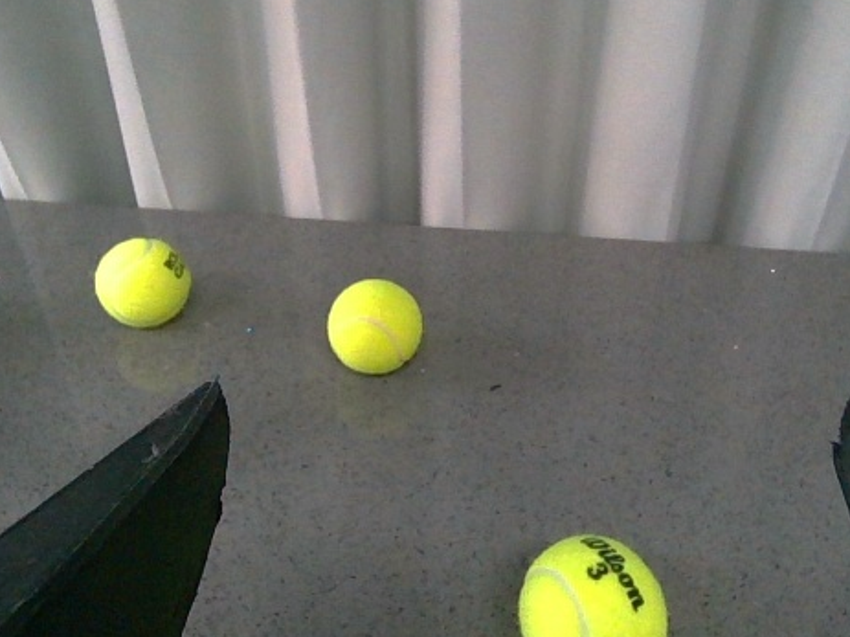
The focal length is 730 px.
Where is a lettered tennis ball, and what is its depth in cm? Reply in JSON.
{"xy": [593, 615], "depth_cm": 30.4}
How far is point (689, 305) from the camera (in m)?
0.62
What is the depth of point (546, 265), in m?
0.67
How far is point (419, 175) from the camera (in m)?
0.72
